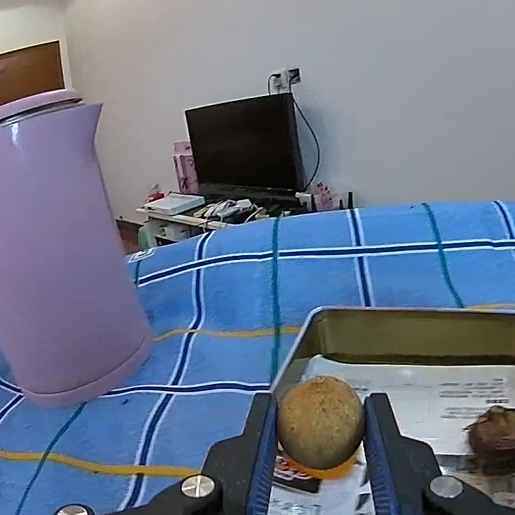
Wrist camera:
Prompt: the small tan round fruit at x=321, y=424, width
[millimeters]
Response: It's about 23 mm across.

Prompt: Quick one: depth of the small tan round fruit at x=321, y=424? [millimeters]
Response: 106 mm or so.

